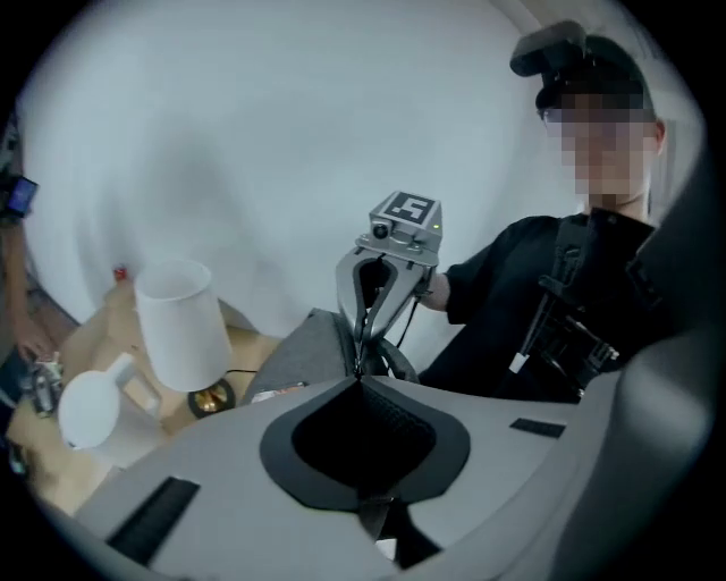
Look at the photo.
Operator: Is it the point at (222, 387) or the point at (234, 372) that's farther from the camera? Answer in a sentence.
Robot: As for the point at (222, 387) and the point at (234, 372), the farther away is the point at (234, 372).
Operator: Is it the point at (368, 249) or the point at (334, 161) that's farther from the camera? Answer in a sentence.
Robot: As for the point at (368, 249) and the point at (334, 161), the farther away is the point at (334, 161).
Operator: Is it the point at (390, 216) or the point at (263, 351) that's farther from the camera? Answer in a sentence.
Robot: As for the point at (390, 216) and the point at (263, 351), the farther away is the point at (263, 351).
